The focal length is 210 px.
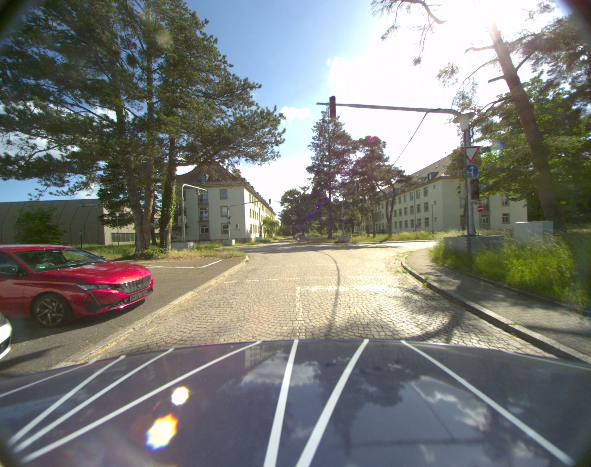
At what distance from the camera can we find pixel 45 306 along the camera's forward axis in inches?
142

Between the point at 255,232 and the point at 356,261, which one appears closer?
the point at 356,261

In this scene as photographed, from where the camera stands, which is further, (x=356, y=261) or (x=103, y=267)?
(x=356, y=261)

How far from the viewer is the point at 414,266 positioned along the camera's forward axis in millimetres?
9137

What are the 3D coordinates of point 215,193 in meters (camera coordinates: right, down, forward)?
(-16.30, -8.62, 41.84)

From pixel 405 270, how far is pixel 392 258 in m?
4.13

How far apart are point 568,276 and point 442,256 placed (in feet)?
17.2

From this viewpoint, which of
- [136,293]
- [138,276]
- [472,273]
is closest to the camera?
[136,293]

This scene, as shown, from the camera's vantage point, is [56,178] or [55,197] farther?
[55,197]

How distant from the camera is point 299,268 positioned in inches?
393

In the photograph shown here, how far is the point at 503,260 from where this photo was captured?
591 centimetres

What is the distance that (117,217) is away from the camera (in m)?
28.9

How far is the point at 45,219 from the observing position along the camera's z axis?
29.8 meters

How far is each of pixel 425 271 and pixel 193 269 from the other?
10387 mm

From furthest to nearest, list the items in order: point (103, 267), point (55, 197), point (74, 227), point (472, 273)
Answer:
point (74, 227) → point (55, 197) → point (472, 273) → point (103, 267)

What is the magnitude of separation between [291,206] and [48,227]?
40.3m

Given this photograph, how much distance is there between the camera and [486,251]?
7.78 meters

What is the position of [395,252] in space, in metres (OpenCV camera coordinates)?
(7.42, 1.30, 15.61)

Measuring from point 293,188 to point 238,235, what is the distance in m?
19.1

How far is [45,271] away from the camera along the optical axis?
4.95 meters

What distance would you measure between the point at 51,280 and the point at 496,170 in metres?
27.8

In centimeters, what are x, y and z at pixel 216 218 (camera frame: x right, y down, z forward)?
(-1628, -357, 4188)

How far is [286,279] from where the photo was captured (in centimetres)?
762
